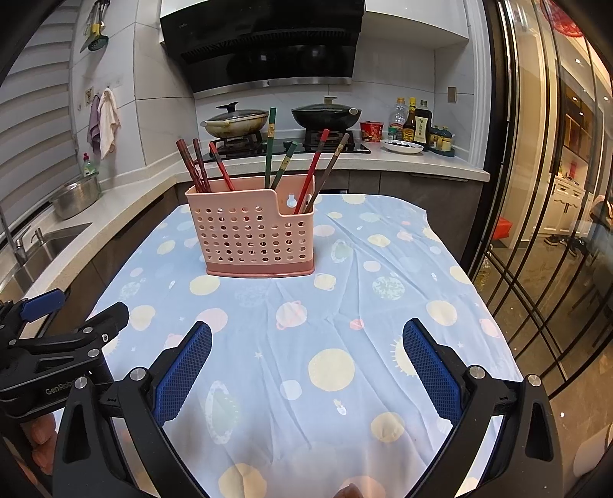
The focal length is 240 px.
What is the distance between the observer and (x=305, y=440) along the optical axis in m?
0.179

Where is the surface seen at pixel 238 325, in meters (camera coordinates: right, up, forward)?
(-0.092, -0.090, 0.296)

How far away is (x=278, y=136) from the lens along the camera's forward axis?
48.48 inches

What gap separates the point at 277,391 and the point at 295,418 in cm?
3.6

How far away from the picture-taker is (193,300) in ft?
1.087

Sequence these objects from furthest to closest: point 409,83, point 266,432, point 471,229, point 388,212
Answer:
1. point 409,83
2. point 471,229
3. point 388,212
4. point 266,432

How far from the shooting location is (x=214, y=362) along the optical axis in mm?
249

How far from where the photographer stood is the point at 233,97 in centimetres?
109.3

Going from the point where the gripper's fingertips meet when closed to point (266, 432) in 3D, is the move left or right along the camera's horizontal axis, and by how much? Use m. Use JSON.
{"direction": "left", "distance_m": 0.042}

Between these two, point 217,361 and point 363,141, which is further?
point 363,141

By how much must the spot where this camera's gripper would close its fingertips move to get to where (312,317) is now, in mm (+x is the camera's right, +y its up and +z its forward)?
(4, -43, 179)

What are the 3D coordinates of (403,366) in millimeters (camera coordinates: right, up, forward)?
(112, -127, 241)

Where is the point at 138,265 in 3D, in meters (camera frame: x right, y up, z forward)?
(-0.354, -0.016, 0.404)

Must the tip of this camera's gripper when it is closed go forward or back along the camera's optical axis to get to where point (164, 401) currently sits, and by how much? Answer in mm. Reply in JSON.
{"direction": "back", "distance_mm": 73}

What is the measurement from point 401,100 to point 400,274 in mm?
1174

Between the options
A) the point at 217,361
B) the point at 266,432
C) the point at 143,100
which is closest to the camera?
the point at 266,432

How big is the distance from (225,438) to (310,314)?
191mm

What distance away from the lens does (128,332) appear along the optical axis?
0.270m

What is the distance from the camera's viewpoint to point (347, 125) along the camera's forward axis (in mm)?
947

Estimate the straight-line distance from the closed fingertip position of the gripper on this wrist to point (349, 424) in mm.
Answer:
149

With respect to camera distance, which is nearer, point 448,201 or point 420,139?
point 448,201

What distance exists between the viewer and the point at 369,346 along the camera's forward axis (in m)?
0.268

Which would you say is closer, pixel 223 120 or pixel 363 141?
pixel 223 120

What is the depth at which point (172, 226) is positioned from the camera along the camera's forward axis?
52.9 cm

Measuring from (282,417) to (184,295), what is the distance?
0.241 metres

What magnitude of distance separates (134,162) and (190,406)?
99.6cm

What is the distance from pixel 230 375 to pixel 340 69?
4.400 ft
